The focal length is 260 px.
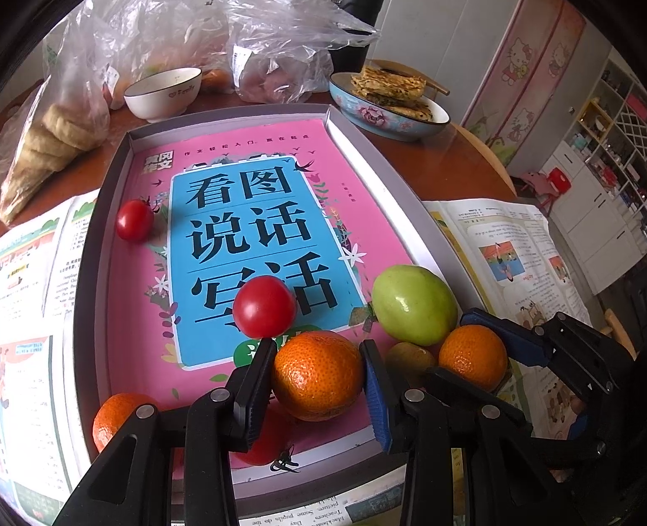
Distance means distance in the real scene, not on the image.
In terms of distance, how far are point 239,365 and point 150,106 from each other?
31.8 cm

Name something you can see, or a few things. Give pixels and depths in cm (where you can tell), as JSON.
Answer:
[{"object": "pink book", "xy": [250, 226], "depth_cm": 17.2}, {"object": "grey tray", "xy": [97, 252]}]

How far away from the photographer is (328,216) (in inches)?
7.47

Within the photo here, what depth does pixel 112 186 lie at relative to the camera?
152 mm

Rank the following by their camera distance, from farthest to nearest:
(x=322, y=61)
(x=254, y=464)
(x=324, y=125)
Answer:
(x=322, y=61) > (x=324, y=125) > (x=254, y=464)

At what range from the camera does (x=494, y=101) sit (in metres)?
1.133

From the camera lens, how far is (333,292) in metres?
0.156

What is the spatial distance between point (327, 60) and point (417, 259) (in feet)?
1.056

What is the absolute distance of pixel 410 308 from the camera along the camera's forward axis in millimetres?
121

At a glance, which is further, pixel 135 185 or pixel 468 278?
pixel 135 185

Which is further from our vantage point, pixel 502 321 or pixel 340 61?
pixel 340 61

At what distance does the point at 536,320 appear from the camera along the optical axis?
19.2cm

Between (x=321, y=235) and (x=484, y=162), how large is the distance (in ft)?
1.257

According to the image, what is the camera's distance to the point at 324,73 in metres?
0.302

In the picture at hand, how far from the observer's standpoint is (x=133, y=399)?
0.243ft

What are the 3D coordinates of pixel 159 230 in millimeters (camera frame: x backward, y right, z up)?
(-158, -117, 25)

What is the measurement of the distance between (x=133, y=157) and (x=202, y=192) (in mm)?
114

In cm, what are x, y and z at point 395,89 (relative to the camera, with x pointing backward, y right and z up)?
(-26.2, 8.9, 21.8)
